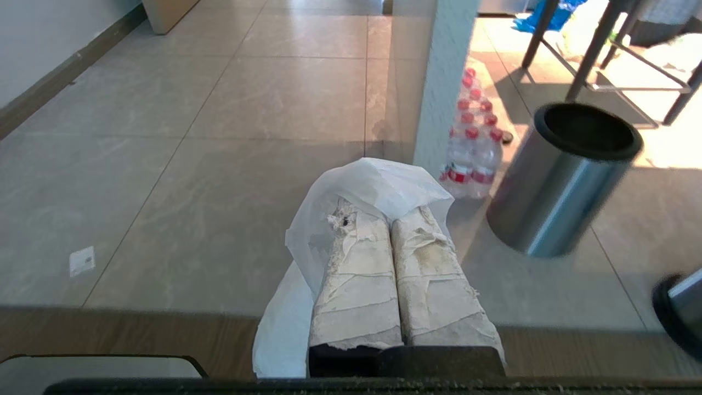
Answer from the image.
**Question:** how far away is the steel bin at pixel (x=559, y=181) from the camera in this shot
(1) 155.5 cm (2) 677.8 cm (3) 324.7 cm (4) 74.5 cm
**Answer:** (4)

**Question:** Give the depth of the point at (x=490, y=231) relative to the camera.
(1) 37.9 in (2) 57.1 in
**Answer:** (1)

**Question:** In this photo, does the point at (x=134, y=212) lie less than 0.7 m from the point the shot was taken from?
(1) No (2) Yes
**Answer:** (1)

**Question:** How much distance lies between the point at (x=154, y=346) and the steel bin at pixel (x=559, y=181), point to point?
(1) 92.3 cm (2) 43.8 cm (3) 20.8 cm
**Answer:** (1)

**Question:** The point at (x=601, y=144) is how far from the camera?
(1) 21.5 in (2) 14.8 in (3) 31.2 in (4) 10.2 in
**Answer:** (3)

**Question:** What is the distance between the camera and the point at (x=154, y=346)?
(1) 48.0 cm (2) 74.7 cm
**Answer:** (2)

